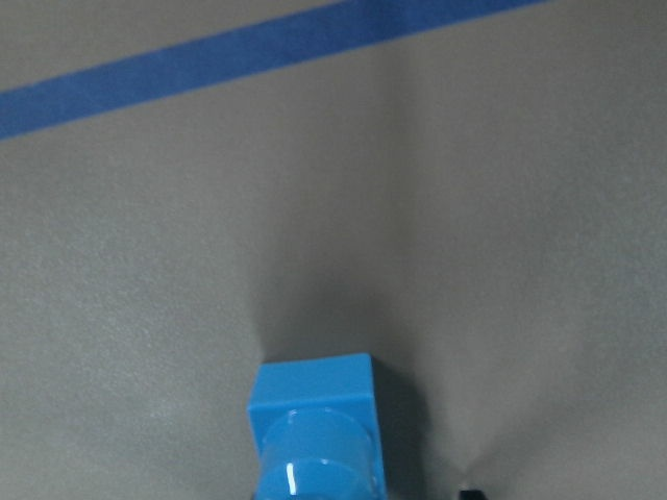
Prompt: Using depth, how far is the surface at (57,456) from the surface at (76,309)? A rough figure will do.
Response: About 56 millimetres.

Prompt: am i right that the surface at (57,456) is further from camera than the surface at (373,160)
Response: Yes.

Prompt: Depth estimate for the surface at (373,449), please. A rough figure will do.
Response: About 122 millimetres.

Prompt: From the camera, how far is the surface at (76,309)? A rough figure will do.
Response: About 135 millimetres.

Prompt: What's the distance to the surface at (402,224) from the camera position? A rough figure will do.
Response: About 126 millimetres.

Prompt: Estimate how far from the lens the surface at (586,288) is. A rough figure will do.
Response: About 131 millimetres.

Prompt: Say the depth of the surface at (50,199). A rough figure will do.
Response: About 124 millimetres.

